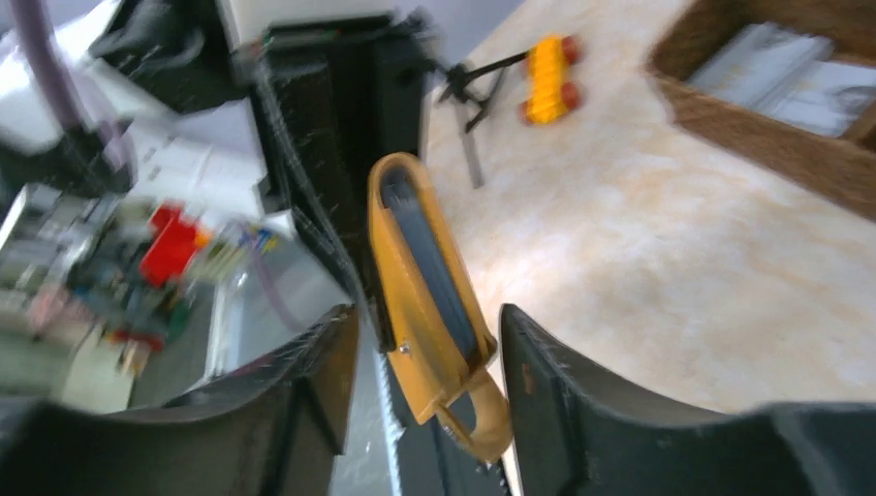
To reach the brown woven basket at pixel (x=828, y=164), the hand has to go right.
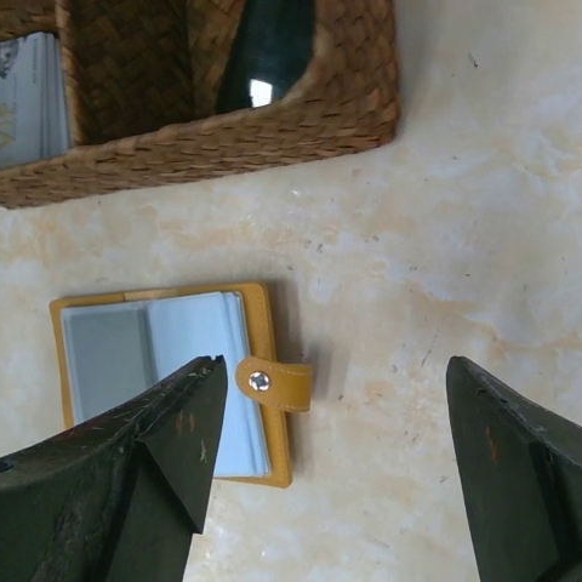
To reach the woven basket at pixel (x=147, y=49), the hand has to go left.
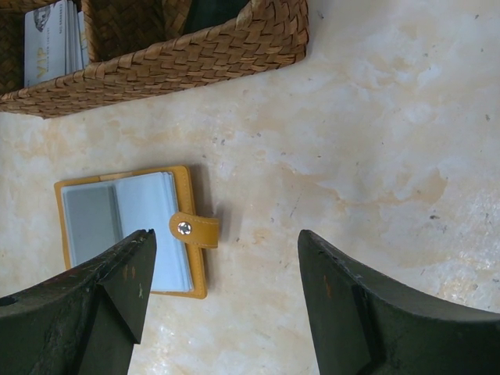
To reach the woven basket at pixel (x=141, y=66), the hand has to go left.
